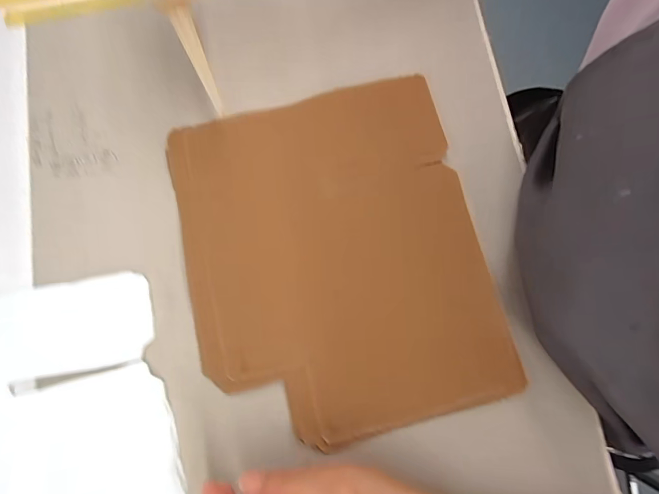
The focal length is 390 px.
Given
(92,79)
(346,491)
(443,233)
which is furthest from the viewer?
(92,79)

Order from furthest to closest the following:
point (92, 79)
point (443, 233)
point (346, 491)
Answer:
point (92, 79)
point (443, 233)
point (346, 491)

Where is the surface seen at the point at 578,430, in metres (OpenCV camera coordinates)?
(0.161, 0.119, 0.241)

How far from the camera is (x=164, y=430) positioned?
25.6cm

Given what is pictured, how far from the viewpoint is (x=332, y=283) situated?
10.89 inches

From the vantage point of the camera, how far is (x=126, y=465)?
25.0 centimetres

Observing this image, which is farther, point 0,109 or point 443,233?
point 0,109

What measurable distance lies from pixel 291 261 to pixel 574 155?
0.605 ft

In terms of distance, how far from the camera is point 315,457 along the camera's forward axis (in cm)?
24.8

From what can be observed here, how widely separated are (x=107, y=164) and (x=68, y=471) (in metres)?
0.214

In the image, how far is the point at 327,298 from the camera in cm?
27.4

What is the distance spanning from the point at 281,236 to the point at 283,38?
0.164 m

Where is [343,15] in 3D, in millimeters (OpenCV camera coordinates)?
(12, -189, 325)

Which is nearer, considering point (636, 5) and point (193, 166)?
point (636, 5)

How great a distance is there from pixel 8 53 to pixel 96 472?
33.3cm

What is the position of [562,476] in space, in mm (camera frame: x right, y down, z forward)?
(148, 146, 237)

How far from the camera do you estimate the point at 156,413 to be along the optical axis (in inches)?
10.17

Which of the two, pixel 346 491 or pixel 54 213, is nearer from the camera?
pixel 346 491

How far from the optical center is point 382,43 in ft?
1.041

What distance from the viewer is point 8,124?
1.030 feet

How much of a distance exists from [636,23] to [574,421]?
232mm

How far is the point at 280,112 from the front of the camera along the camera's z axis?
0.986 feet

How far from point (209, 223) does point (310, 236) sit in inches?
2.95
